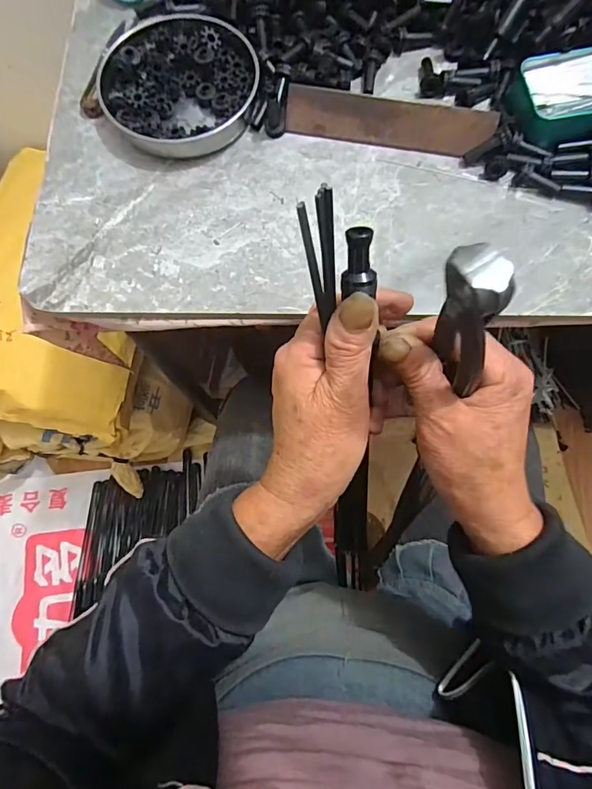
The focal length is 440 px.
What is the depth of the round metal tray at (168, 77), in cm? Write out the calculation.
Endpoints: (96, 85), (258, 85)
Actual span ≈ 14.5 cm
Apparent span = 258 - 96 = 162 px
Distance from the camera = focal length * actual span / apparent span = 440 * 14.5 / 162 = 39.4 cm
